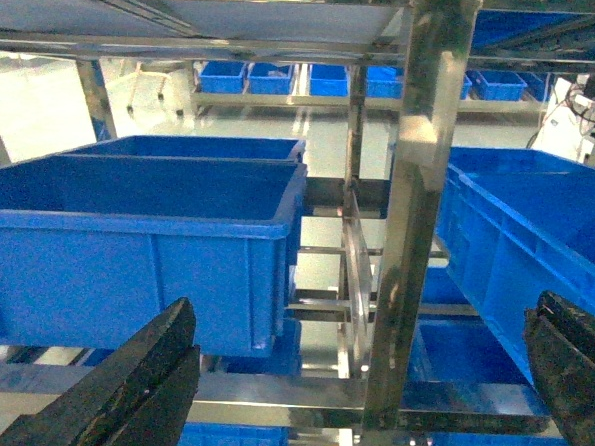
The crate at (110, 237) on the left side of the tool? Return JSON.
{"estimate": true}
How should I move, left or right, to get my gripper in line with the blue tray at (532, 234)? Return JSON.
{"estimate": "right"}
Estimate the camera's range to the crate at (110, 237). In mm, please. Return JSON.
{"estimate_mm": 414}
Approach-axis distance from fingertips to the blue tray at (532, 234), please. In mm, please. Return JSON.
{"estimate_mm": 282}
